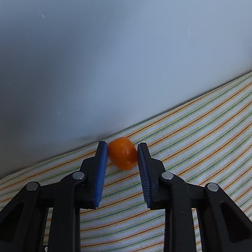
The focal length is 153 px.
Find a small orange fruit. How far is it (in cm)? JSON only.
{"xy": [122, 156], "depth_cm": 11.3}
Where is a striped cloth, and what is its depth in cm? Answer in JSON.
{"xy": [219, 162], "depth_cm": 9.6}
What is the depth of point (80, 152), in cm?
12.7
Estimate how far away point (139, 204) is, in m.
0.099
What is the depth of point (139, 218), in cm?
9.3
